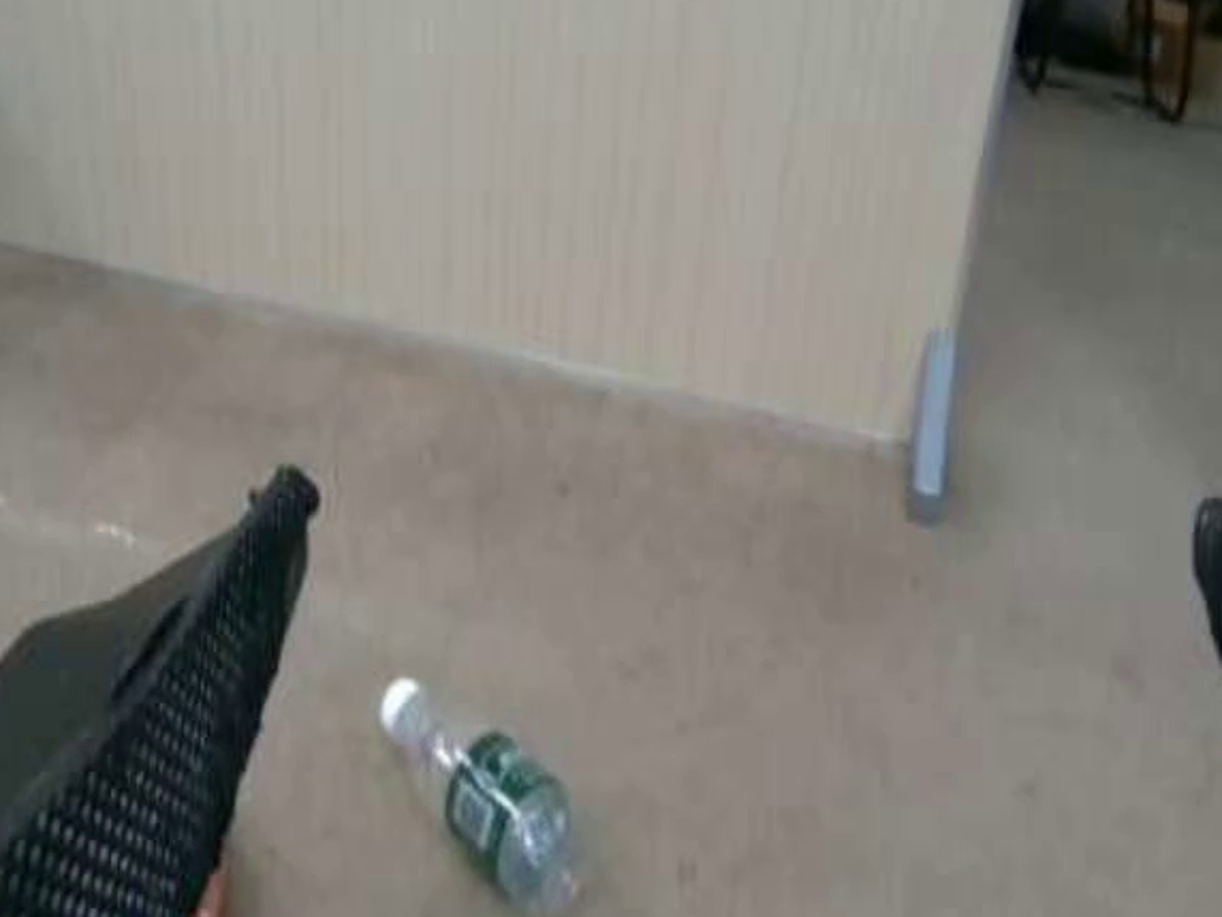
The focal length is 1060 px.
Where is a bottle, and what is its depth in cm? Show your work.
Pixel: (500, 802)
Edge pixels: (404, 678), (574, 896)
Size in pixels = √((574 − 404)² + (896 − 678)²) = 276 px
Actual size ≈ 17.1 cm
Depth = focal length × actual size / size in pixels = 1060 × 17.1 / 276 = 65.7 cm
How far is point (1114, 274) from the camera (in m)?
1.870
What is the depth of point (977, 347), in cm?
150.4
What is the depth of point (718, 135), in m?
1.119
